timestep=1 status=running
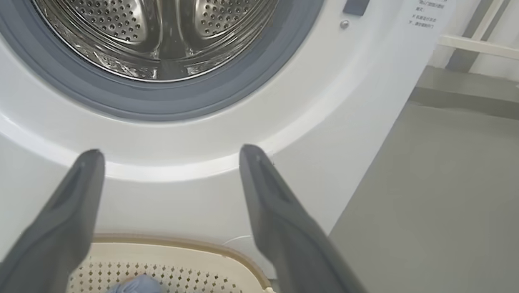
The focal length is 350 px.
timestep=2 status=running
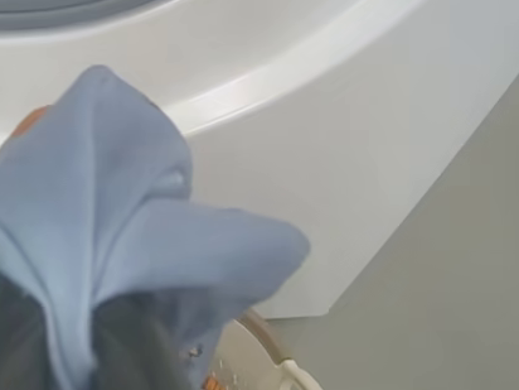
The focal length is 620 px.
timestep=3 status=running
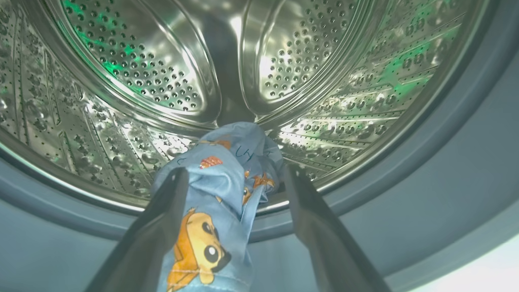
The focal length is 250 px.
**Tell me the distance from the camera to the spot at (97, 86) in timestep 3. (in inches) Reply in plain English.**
Roughly 14.4 inches from the viewpoint.

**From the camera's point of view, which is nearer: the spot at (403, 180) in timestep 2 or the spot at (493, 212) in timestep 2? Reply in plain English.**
The spot at (403, 180) in timestep 2.

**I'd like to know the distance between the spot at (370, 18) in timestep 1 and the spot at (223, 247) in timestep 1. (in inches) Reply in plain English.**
About 14.0 inches.

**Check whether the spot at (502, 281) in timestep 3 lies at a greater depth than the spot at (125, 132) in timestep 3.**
no

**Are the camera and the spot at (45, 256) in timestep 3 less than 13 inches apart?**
yes

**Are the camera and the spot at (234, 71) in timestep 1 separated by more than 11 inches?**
yes

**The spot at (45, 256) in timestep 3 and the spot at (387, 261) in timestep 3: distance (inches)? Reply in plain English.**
7.7 inches

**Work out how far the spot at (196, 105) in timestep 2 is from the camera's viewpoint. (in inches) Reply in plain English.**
About 13.4 inches from the camera.

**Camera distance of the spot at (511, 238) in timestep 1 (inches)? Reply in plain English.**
I'd say 36.9 inches.

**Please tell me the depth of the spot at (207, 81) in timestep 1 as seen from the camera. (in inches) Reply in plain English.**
That's 15.6 inches.

